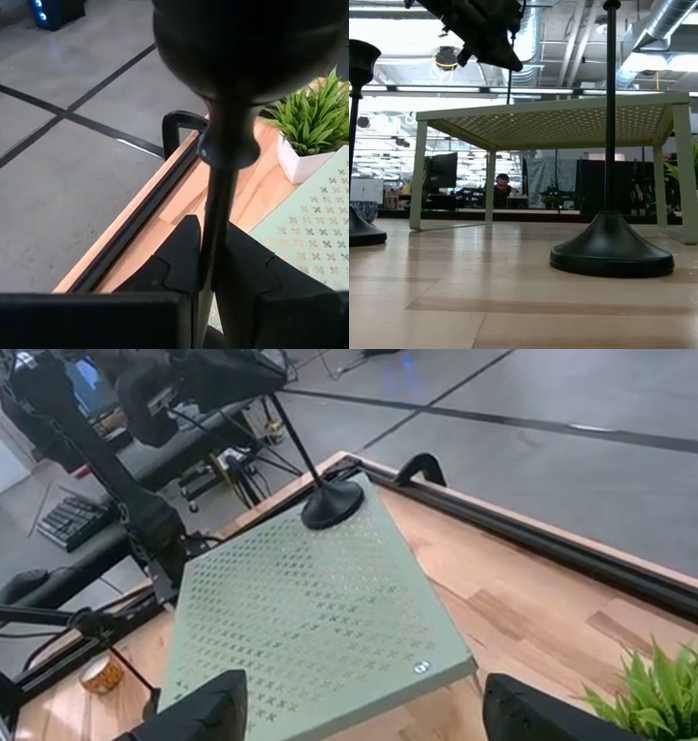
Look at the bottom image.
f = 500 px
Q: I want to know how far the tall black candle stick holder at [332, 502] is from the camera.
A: 496 mm.
